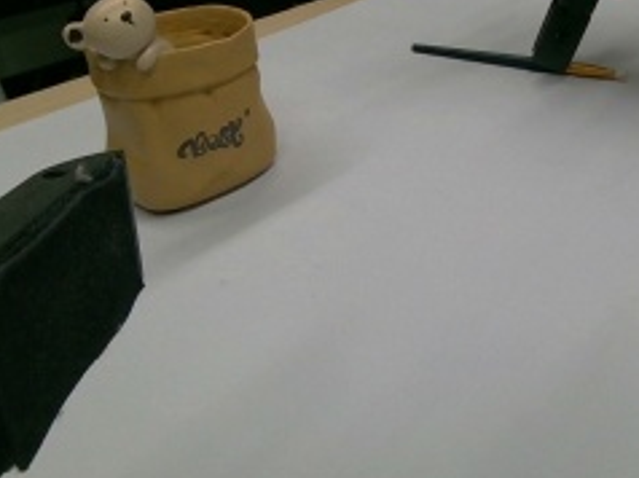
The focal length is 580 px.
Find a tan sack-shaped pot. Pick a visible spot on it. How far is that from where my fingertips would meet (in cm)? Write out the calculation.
Where the fingertips would meet: pixel (433, 179), depth ≈ 11.2 cm
Tan sack-shaped pot: pixel (189, 122), depth ≈ 26.1 cm
Forward = object depth − fingertip depth = 26.1 − 11.2 = 14.9 cm
Right of the fingertips ≈ -9.6 cm
Down from the fingertips ≈ -2.3 cm
Distance = √(forward² + right² + down²) = √(14.9² + (-9.6)² + (-2.3)²) = 17.9 cm
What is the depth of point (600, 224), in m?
0.256
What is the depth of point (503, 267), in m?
0.237
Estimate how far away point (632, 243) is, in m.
0.243
